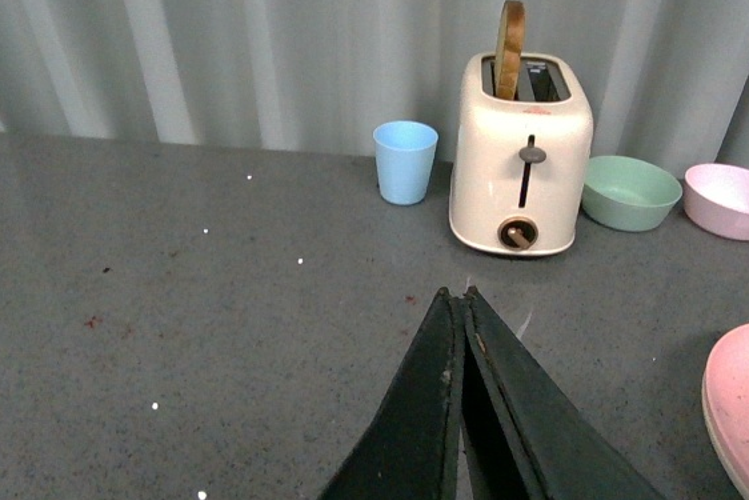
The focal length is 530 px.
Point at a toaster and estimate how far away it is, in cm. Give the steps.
Position in the image: (523, 147)
Opposite edges: (457, 147), (587, 160)
Span in pixels = sqrt((587 - 457)^2 + (160 - 147)^2) = 131 px
Actual span: about 12.5 cm
Depth = focal length * actual span / span in pixels = 530 * 12.5 / 131 = 50.6 cm
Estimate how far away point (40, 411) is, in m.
0.394
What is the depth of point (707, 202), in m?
0.617
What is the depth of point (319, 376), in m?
0.430
